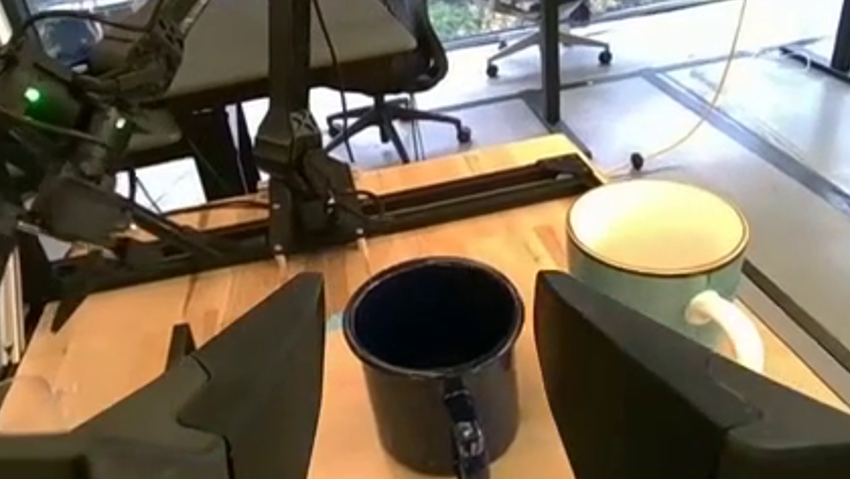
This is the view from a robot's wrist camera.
- In a straight line, how far is the black mug seen at <433, 319> from the fingertips?
A) 68.6 centimetres
B) 32.0 centimetres
C) 147.1 centimetres
- B
- How much approach distance remains between the fingertips and the large mug seen at <658, 234>?
A) 88.6 centimetres
B) 22.9 centimetres
C) 45.1 centimetres
- B
- What side-to-side motion aligns the claw with the large mug seen at <658, 234>?
A) 14.4 centimetres to the right
B) 14.4 centimetres to the left
- A
